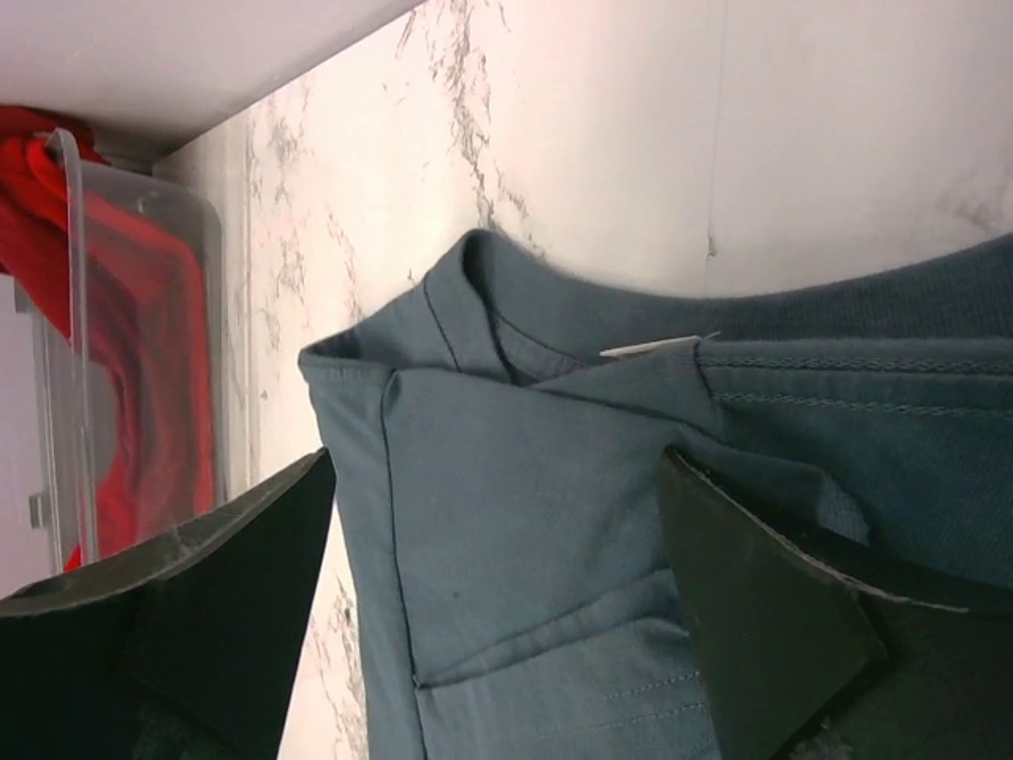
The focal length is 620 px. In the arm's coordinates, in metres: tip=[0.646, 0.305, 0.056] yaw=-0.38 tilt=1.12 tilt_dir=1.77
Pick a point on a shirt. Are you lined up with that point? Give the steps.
Shirt: pixel (521, 521)
Going straight down, the gripper lands at: (579, 456)
Error right in the picture ≈ -0.027 m
Error up in the picture ≈ -0.023 m
Picture right, in the arm's axes = (cos(yaw), sin(yaw)) = (cos(-0.38), sin(-0.38)) = (0.929, -0.371)
Picture up, in the arm's axes = (-sin(yaw), cos(yaw)) = (0.371, 0.929)
Move = error right * picture right + error up * picture up = -0.027 * (0.929, -0.371) + (-0.023) * (0.371, 0.929) = (-0.034, -0.011) m
Goal = tip + move = (0.646, 0.305) + (-0.034, -0.011) = (0.612, 0.294) m
Distance to move = sqrt((-0.034)^2 + (-0.011)^2) = 0.036 m
Lined up (within 0.02 m)? 0.036 >= 0.02, so no
